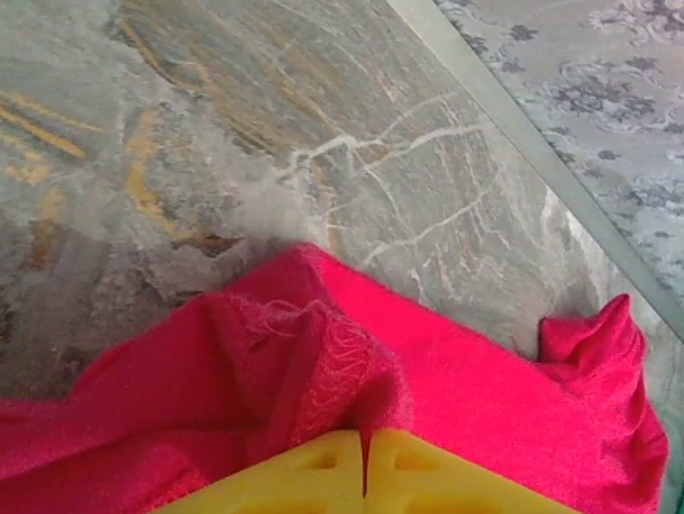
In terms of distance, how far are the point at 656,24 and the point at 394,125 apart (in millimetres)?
112

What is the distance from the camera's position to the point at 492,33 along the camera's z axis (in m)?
0.284

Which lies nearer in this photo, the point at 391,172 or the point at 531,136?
the point at 391,172

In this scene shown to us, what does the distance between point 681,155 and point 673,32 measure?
0.105 meters

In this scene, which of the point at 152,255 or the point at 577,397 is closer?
the point at 152,255

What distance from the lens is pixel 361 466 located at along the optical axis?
0.257 ft

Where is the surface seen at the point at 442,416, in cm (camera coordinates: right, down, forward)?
(4.7, 7.4, 28.5)

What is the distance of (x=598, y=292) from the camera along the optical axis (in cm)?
40.7

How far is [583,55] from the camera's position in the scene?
0.901 feet

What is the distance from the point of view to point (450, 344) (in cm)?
28.1

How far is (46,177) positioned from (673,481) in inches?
24.57

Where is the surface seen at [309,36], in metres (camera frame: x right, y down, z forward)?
(-0.011, -0.078, 0.215)

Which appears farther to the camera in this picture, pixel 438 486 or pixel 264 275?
pixel 264 275

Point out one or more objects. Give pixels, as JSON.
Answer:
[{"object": "red cloth", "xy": [314, 361]}]

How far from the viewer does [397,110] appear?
251 millimetres

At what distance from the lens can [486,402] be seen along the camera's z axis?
0.304 m

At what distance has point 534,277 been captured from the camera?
0.347m

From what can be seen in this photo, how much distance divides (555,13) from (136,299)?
204 mm
